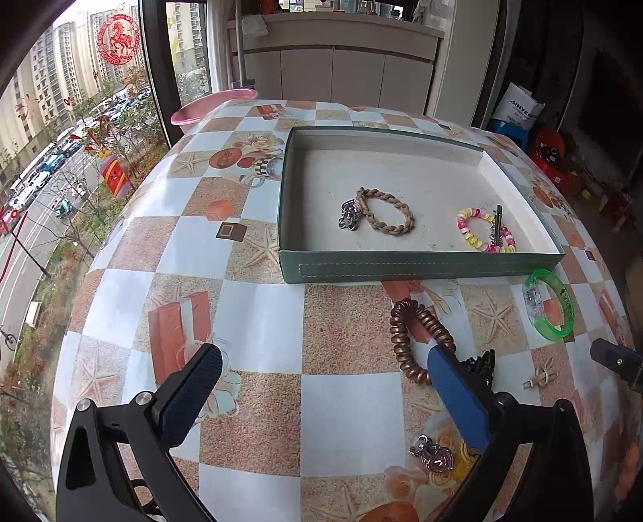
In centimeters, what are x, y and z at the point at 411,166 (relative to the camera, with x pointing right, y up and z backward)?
(11.1, 13.8, -28.2)

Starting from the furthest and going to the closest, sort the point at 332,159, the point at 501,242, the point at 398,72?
the point at 398,72, the point at 332,159, the point at 501,242

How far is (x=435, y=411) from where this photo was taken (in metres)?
0.13

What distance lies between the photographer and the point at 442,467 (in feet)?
0.35

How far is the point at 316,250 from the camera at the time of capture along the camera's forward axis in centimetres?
19.9

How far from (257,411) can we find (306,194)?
198mm

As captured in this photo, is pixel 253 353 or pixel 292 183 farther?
pixel 292 183

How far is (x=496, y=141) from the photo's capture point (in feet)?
1.33

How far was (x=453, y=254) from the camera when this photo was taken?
0.526 feet

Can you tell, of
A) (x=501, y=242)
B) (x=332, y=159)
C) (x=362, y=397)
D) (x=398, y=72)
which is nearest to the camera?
(x=362, y=397)

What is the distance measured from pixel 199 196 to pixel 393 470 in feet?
0.94

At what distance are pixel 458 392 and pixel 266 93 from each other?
159.9cm

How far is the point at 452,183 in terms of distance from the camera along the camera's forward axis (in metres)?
0.27

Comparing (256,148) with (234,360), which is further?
(256,148)

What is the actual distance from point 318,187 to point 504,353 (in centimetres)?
23.5

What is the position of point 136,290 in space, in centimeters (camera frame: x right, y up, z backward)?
(-15.3, -1.3, -16.0)

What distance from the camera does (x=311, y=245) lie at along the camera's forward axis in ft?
0.66

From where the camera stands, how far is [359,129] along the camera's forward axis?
0.910 ft

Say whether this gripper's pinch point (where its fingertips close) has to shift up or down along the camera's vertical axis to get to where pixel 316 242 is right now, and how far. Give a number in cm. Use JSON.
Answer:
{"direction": "up", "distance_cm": 6.1}

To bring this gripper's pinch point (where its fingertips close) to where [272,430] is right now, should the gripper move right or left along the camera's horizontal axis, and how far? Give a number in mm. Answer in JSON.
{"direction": "left", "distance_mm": 31}

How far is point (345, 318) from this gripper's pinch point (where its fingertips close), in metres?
0.04

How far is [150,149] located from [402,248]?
3.782 ft

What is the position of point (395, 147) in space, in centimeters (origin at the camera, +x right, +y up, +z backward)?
(9.7, 17.2, -29.5)

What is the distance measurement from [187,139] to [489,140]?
59.4cm

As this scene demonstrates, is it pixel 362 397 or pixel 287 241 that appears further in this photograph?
pixel 287 241

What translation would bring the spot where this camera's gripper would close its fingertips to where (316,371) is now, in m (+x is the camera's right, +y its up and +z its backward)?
(-0.005, -0.026, -0.017)

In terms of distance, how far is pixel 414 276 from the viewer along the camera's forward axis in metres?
0.18
